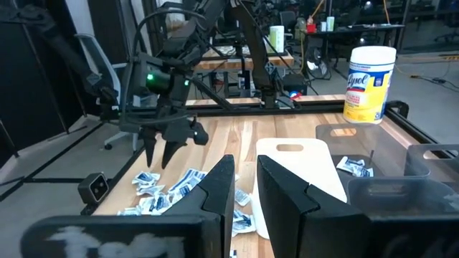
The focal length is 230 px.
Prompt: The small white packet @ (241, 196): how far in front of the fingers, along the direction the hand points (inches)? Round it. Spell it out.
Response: eleven inches

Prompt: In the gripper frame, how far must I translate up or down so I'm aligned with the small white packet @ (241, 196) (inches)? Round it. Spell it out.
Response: down nine inches

